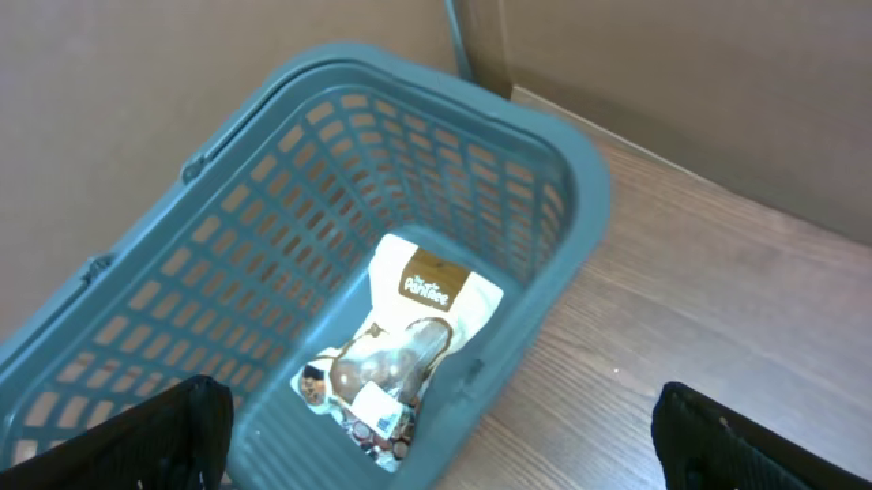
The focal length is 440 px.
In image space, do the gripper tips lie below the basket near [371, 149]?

Yes.

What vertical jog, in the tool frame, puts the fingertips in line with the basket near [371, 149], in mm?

Go 37 mm down.

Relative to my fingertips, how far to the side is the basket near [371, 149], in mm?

68 mm to the left, roughly.

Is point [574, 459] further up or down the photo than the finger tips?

In the photo, point [574, 459] appears further down.

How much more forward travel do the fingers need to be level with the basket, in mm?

I'd say 376 mm.

